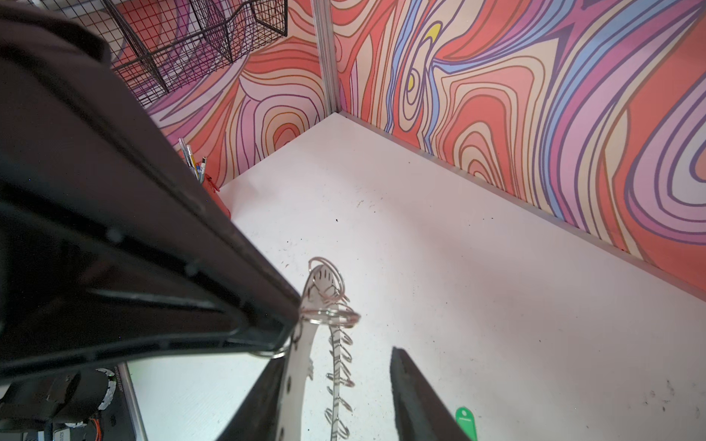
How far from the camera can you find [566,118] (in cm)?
44.4

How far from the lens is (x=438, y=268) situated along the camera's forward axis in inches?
18.43

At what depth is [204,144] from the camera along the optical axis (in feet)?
1.970

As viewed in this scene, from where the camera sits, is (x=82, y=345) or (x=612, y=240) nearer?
(x=82, y=345)

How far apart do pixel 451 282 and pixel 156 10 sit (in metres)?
0.682

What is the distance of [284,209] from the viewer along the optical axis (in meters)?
0.570

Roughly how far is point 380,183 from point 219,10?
1.534ft

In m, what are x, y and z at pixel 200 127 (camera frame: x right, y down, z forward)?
(-0.362, -0.207, 0.577)

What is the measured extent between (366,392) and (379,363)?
0.135ft

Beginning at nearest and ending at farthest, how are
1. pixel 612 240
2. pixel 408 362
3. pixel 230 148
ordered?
1. pixel 408 362
2. pixel 612 240
3. pixel 230 148

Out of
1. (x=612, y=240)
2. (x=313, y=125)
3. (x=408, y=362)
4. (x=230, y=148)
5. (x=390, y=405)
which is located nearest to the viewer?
(x=408, y=362)

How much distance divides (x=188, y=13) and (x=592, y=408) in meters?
0.865

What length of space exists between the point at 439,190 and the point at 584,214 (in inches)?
10.19

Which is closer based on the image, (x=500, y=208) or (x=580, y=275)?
(x=580, y=275)

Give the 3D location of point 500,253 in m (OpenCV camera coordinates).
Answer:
(0.268, 0.057, 0.478)

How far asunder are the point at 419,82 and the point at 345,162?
0.789ft

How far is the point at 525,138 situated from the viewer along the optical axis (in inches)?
19.71

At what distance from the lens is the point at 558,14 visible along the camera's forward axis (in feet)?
1.256

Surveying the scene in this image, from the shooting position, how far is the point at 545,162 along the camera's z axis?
19.72 inches

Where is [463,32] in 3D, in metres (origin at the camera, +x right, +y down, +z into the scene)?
(0.201, -0.320, 0.474)

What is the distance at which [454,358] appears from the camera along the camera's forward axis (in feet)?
1.254

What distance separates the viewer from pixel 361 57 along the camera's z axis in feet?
2.178

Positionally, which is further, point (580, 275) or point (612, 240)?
point (612, 240)
